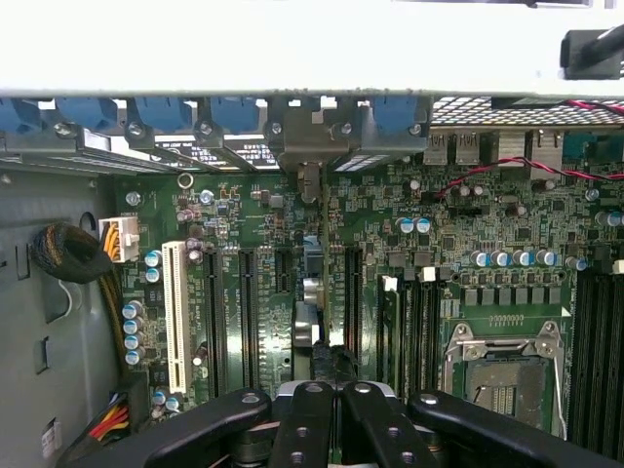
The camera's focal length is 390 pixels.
Question: Measure the surface at 181,117 to the surface at 237,451, straight line.
1: 86 mm 2: 9 mm 3: 41 mm 4: 19 mm
Answer: 1

Question: Measure the surface at 217,393 to the surface at 355,256, straight line.
1: 78 mm 2: 117 mm 3: 52 mm 4: 175 mm
Answer: 2

Question: Measure the surface at 295,17 to the surface at 483,83, straight line.
1: 397 mm 2: 180 mm 3: 37 mm 4: 82 mm
Answer: 3

Question: Is the surface at 223,298 nearer to the camera than the surface at 295,17, or the other way round?
1: the surface at 295,17 2: the surface at 223,298
Answer: 1

